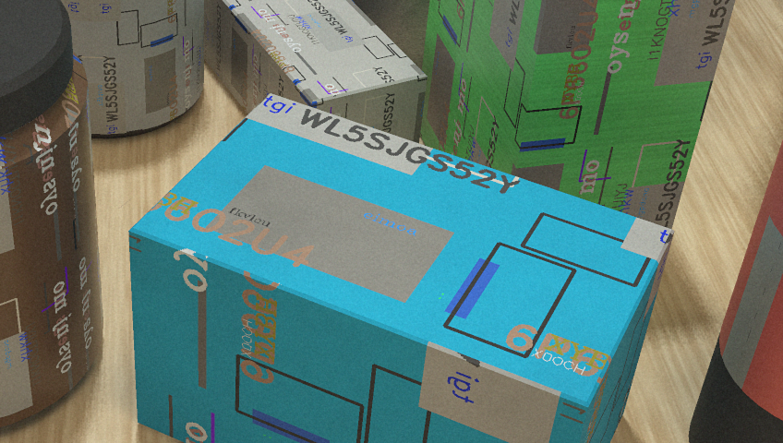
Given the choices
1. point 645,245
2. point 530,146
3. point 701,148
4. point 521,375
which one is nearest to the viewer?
point 521,375

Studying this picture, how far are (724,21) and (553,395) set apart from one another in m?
0.154

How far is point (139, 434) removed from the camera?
39.5 centimetres

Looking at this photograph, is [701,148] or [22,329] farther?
[701,148]

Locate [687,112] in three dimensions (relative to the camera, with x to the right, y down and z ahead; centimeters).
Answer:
(9.5, -3.5, 43.4)

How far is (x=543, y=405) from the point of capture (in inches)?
12.69

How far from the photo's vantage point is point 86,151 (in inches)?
14.43

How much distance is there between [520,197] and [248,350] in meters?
0.086

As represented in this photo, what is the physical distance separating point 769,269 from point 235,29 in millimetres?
241

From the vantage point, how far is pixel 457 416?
33.7 centimetres

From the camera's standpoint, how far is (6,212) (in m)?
0.342

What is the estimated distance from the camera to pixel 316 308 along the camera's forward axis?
1.107 ft

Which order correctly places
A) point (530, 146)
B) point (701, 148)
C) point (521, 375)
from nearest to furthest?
point (521, 375) < point (530, 146) < point (701, 148)

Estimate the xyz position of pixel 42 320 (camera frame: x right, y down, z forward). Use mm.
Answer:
(-96, 27, 372)

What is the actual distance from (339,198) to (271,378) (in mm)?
52

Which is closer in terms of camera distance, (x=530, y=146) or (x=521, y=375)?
(x=521, y=375)

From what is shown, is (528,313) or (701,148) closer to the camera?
(528,313)

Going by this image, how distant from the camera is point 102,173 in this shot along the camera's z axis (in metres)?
0.490

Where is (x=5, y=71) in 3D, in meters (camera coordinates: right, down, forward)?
(-0.095, -0.037, 0.331)

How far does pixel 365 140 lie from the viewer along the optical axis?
39.1cm

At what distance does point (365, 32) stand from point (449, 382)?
20.8 centimetres

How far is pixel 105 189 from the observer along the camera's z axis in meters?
0.482

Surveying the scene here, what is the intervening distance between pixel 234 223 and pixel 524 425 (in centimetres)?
9.2
